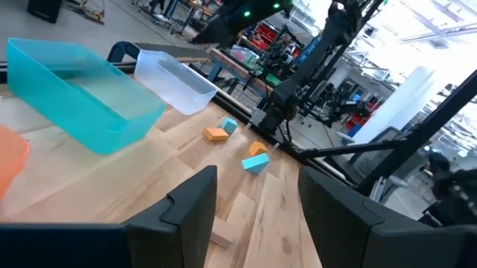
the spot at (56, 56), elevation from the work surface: 44 millimeters
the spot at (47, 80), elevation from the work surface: 53 millimeters
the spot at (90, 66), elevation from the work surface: 38 millimeters
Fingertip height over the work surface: 190 millimeters
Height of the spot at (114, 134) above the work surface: 42 millimeters
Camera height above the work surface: 240 millimeters
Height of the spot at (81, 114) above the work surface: 42 millimeters
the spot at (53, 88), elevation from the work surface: 49 millimeters
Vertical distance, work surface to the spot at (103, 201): 0 millimeters
